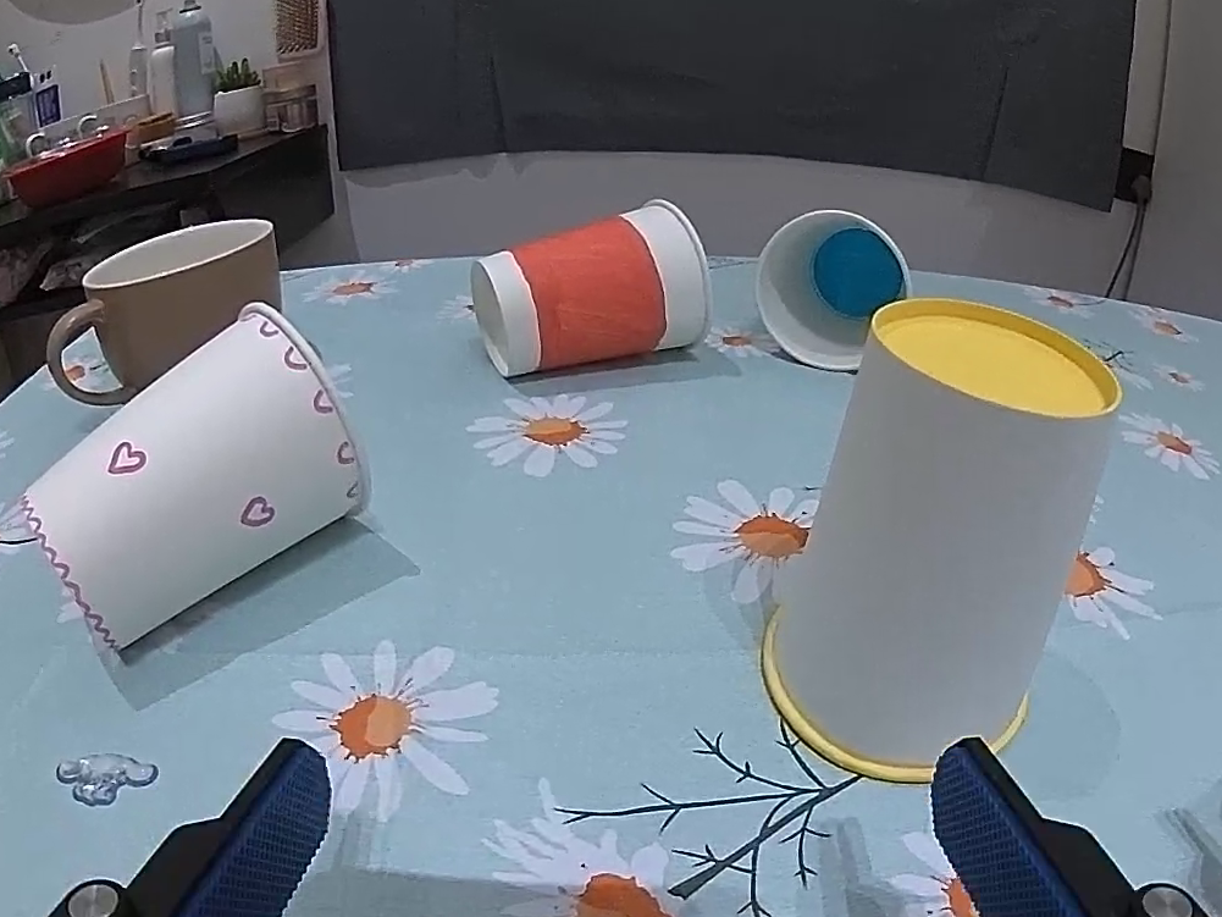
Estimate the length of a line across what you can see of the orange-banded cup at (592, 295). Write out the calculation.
True size ~ 6.0 cm
Edges: (579, 227), (606, 363)
Size in pixels = sqrt((606 - 579)**2 + (363 - 227)**2) = 139 px
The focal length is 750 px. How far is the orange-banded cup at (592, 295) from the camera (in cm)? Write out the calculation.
Distance = focal length * true size / size in pixels = 750 * 6.0 / 139 = 32.4 cm
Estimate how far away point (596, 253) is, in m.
0.298
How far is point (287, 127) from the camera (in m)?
0.819
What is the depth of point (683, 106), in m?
0.866
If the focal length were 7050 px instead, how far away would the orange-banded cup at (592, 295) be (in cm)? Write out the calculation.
Distance = focal length * true size / size in pixels = 7050 * 6.0 / 139 = 304.3 cm
